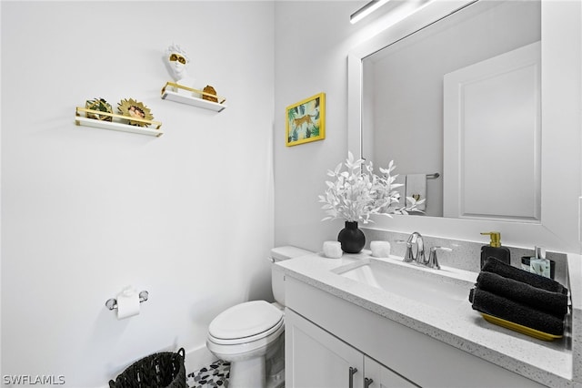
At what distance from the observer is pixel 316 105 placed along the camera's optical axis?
5.49ft

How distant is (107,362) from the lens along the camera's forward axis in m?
1.40

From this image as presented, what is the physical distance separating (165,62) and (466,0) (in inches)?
64.0

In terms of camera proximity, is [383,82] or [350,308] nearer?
[350,308]

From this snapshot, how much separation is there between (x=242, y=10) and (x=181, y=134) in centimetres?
110

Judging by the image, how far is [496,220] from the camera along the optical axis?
96cm

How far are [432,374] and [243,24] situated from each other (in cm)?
230

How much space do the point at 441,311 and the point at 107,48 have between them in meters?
1.98

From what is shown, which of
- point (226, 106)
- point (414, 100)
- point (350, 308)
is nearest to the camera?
point (350, 308)

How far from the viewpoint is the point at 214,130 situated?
1.78 meters

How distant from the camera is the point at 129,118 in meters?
1.36

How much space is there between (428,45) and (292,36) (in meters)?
1.09

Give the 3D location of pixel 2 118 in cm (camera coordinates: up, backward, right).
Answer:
(35, -117, -136)

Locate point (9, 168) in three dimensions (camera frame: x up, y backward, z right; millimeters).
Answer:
(124, -1183, -1343)

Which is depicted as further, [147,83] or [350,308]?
[147,83]

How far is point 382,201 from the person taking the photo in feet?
4.25

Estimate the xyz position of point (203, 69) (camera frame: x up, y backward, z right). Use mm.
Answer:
(867, -1730, -613)

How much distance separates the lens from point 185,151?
1.66 m

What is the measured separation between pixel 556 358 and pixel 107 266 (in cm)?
182

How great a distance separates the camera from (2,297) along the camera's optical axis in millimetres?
1169

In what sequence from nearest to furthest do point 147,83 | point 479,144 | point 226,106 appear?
point 479,144, point 147,83, point 226,106

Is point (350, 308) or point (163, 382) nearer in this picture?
point (350, 308)

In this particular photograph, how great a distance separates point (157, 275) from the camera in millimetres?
1570
